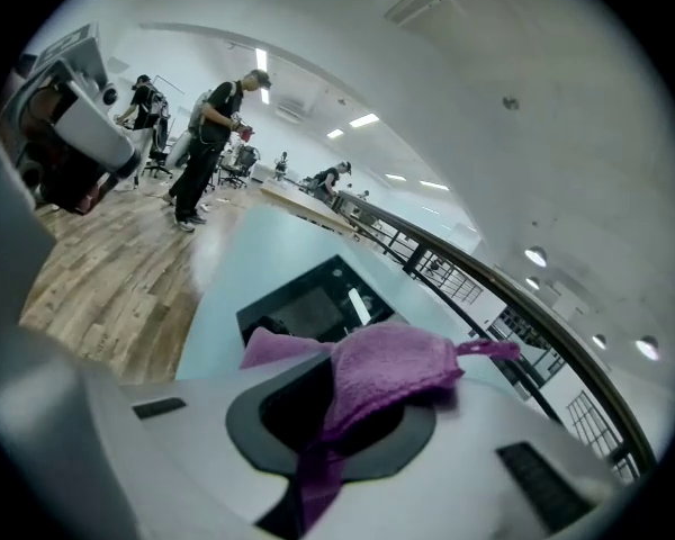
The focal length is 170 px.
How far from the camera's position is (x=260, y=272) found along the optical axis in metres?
0.262

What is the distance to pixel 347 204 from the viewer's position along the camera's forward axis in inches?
82.54

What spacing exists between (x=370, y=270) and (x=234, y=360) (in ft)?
1.708

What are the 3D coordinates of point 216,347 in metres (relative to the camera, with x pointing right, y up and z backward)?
(-0.111, -0.071, -0.129)

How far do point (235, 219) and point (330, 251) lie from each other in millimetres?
2364

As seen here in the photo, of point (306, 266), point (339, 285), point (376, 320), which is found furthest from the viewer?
point (306, 266)

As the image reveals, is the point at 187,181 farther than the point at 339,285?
Yes

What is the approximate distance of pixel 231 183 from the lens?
3.726 m

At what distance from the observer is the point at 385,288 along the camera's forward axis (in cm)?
51.7

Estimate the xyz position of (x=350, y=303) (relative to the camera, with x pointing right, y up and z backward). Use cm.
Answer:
(1.1, -2.9, -14.5)

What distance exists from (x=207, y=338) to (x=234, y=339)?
0.086ft

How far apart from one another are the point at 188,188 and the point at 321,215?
157.3 centimetres

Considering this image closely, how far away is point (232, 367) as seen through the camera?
12.2cm

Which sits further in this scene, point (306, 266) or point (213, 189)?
point (213, 189)

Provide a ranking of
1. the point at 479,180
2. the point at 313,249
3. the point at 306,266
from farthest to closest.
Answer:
the point at 479,180
the point at 313,249
the point at 306,266

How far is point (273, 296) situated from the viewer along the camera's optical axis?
159 mm

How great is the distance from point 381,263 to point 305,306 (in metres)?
0.686

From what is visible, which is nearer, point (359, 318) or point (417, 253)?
point (359, 318)

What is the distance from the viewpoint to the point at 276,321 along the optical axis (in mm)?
143

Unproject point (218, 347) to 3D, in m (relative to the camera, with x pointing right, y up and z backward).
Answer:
(-0.109, -0.072, -0.130)

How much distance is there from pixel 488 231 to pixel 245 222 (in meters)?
5.471

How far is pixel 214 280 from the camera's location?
0.192m

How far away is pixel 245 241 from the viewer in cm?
31.9
